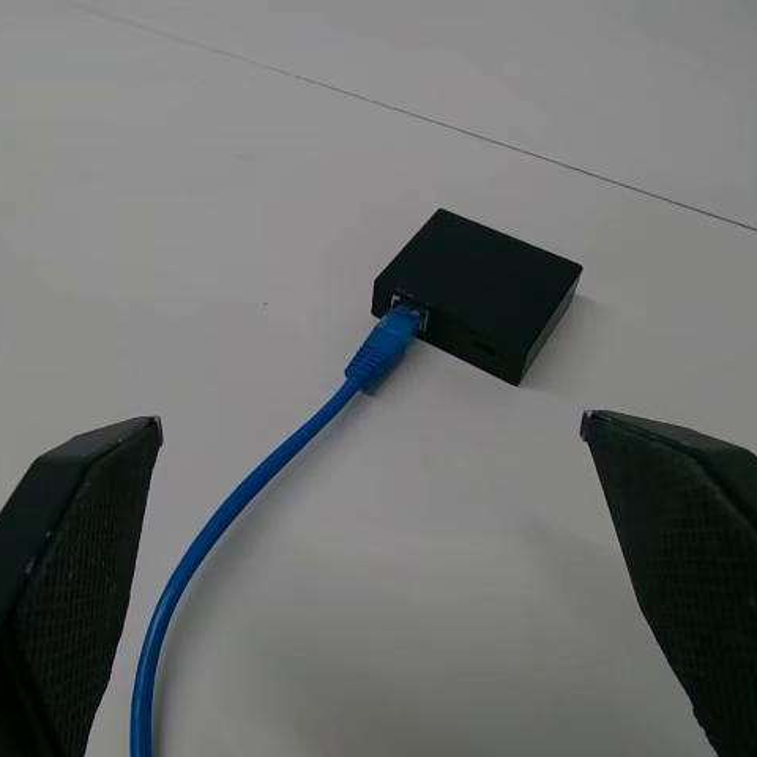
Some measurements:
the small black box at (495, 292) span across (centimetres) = 5.2
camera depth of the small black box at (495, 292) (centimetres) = 18.9
